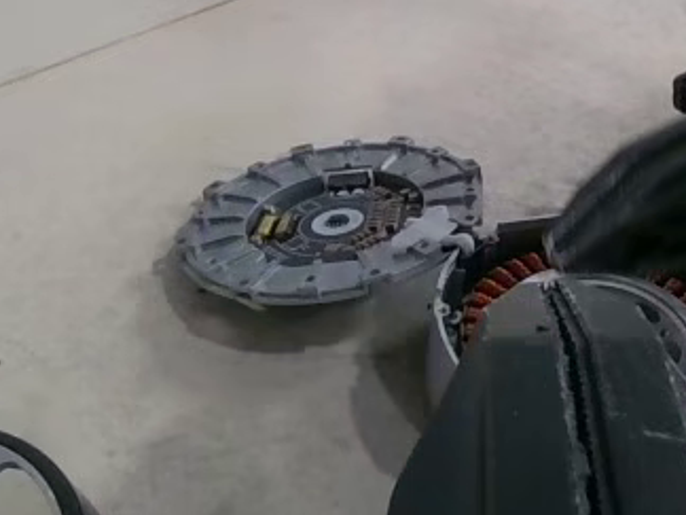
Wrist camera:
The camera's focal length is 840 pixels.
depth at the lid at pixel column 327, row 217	25 cm
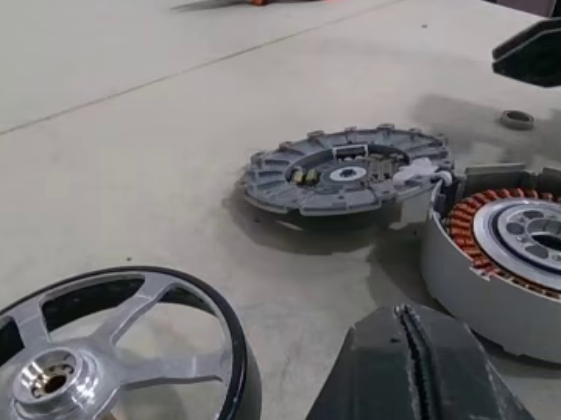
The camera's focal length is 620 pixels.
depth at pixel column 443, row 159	25 cm
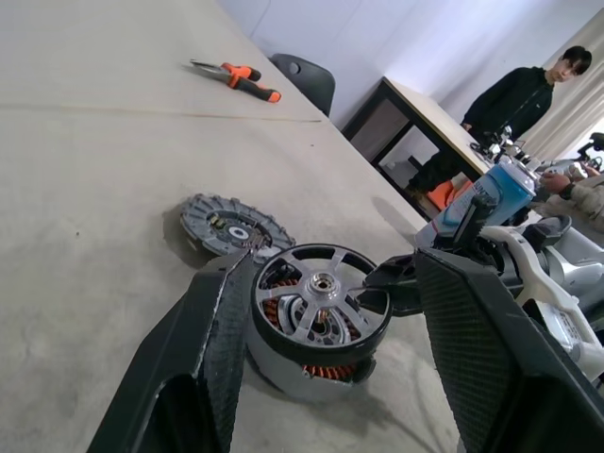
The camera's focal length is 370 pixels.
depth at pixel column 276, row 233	30 cm
